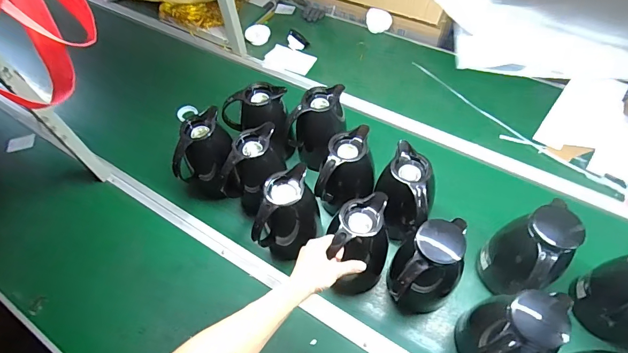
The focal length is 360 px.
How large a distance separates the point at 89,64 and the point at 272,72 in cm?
50.1

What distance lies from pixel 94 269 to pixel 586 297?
1065 millimetres

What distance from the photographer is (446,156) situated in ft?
2.99

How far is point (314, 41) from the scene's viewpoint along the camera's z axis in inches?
49.76

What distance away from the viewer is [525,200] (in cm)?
85.5

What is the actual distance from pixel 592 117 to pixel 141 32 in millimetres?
1240

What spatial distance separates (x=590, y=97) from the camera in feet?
3.29

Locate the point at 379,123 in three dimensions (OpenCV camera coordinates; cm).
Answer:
(16.4, -13.2, 90.7)

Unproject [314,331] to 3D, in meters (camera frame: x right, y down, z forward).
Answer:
(0.001, 0.307, 0.719)

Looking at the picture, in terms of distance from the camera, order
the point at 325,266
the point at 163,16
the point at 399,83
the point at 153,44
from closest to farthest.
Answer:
the point at 325,266
the point at 153,44
the point at 399,83
the point at 163,16

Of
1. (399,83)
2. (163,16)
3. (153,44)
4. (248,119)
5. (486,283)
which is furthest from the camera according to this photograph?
(163,16)

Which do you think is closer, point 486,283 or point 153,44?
point 486,283

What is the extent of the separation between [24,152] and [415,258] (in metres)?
1.17

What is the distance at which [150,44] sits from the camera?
1006 mm

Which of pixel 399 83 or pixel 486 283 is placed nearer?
pixel 486 283

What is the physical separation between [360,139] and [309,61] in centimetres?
56.0

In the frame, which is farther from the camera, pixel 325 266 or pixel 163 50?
pixel 163 50

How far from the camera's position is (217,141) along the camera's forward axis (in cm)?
82.2

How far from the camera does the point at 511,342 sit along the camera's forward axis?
0.52 meters

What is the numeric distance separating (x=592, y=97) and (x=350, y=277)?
850 millimetres

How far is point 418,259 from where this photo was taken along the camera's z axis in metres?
0.60

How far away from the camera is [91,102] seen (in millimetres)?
943

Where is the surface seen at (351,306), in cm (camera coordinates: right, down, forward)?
(7.8, 27.4, 76.2)
